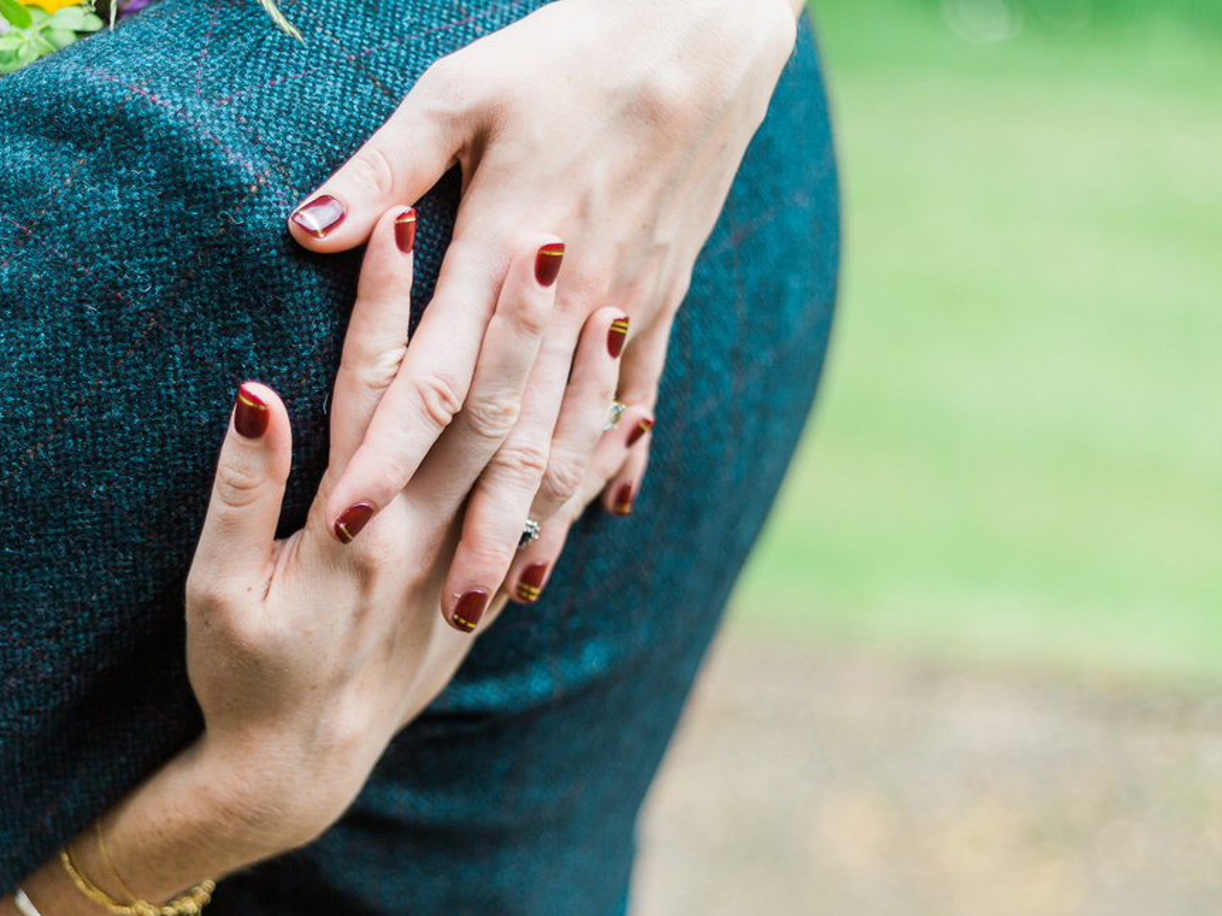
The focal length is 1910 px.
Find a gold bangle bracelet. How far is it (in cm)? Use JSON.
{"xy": [139, 906], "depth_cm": 53.1}
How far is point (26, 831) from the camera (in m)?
0.50
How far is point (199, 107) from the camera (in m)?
0.44
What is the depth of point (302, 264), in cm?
44.3
